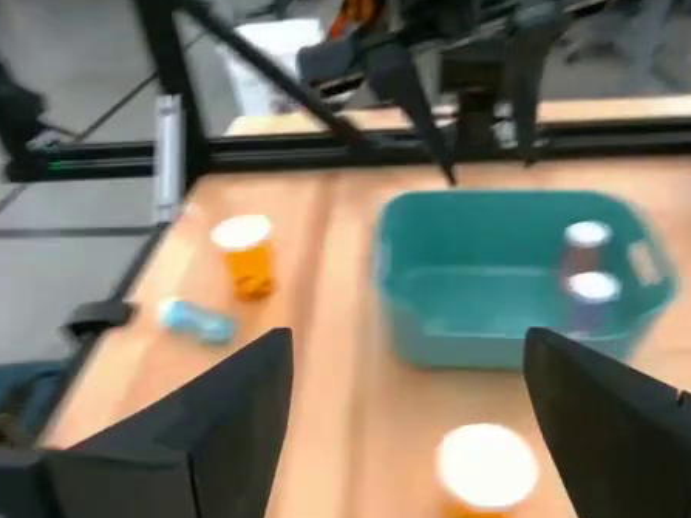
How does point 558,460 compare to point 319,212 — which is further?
point 319,212

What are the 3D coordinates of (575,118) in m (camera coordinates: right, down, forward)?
(0.318, -0.194, 0.680)

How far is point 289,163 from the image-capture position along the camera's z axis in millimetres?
646

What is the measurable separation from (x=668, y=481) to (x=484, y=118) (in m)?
0.58

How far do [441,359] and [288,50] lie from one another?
2.09 m

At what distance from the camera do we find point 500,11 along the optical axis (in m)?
0.27

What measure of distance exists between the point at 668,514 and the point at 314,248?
460 millimetres

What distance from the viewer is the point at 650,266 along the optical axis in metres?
0.36

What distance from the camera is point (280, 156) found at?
64.7cm

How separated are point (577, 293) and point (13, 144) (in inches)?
27.14

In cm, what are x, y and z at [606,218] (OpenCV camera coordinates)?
(21.5, -3.3, 40.4)

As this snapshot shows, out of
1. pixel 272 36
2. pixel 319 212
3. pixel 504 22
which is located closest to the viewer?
pixel 504 22

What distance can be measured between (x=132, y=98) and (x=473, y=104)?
3.15m

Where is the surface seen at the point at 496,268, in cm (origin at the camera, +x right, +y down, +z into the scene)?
(13.9, 0.8, 45.4)

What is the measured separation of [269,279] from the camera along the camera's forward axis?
463 mm

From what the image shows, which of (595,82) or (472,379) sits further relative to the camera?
(595,82)

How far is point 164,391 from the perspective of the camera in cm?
38.8

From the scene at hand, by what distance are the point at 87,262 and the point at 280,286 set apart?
5.721 feet

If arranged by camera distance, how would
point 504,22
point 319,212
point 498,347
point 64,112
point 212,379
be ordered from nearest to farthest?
point 212,379, point 504,22, point 498,347, point 319,212, point 64,112

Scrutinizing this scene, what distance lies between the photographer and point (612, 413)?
73mm

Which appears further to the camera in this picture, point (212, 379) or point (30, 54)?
point (30, 54)

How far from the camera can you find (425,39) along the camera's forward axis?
28.1cm

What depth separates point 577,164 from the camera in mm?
598
